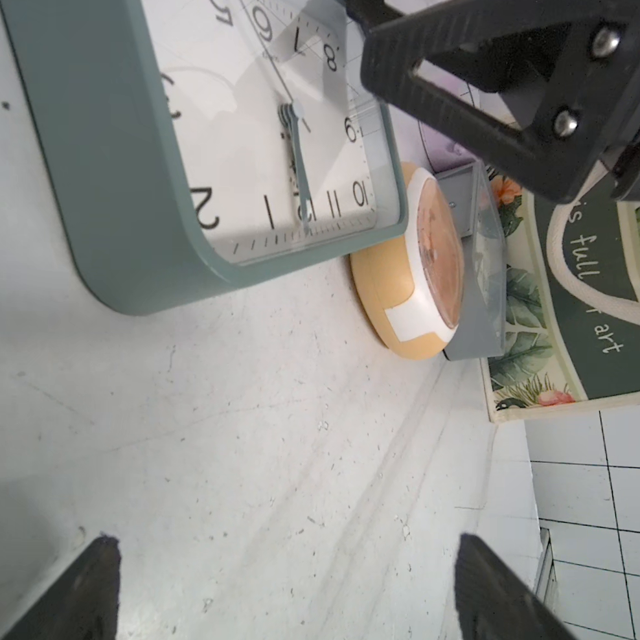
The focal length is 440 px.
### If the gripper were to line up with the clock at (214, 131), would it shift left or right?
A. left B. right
A

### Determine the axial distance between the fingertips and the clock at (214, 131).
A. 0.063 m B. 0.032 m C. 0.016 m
A

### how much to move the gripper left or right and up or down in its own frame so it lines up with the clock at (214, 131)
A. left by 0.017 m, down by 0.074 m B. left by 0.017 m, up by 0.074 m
B

